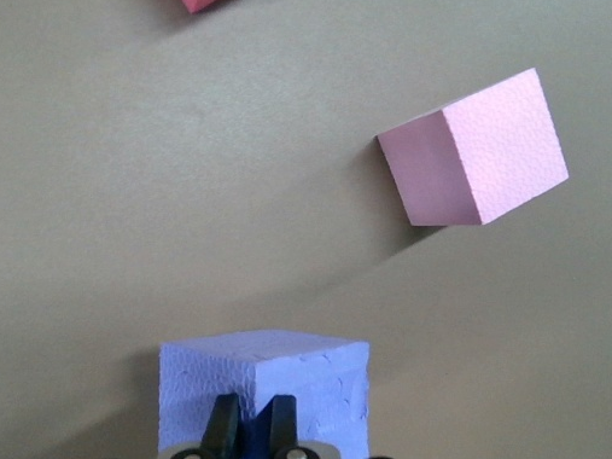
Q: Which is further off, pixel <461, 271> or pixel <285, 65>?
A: pixel <461, 271>
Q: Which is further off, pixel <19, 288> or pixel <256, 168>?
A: pixel <256, 168>
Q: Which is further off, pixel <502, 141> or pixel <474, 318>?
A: pixel <474, 318>
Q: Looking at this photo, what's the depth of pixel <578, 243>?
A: 0.331m
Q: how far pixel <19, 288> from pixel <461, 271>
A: 0.247m
